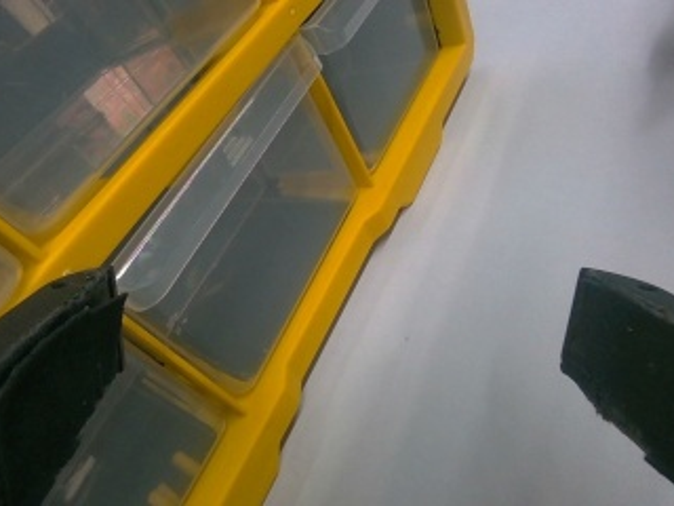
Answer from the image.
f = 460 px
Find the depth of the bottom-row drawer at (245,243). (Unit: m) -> ~0.166 m
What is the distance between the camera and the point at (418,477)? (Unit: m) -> ~0.161 m
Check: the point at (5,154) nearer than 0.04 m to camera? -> no
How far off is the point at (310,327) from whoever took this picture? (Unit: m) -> ~0.191 m
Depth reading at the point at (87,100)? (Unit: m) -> ~0.118 m
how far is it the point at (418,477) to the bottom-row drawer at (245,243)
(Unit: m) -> ~0.103 m
